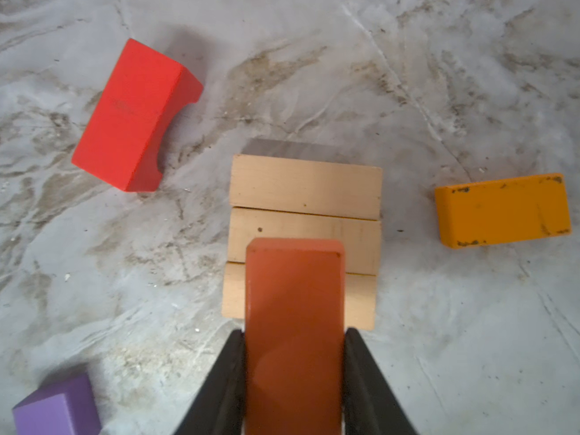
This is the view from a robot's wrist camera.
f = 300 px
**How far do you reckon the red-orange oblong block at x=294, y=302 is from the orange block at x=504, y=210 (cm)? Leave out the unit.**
11.8

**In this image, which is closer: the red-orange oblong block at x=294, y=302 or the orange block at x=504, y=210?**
red-orange oblong block

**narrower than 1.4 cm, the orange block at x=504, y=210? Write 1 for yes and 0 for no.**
0

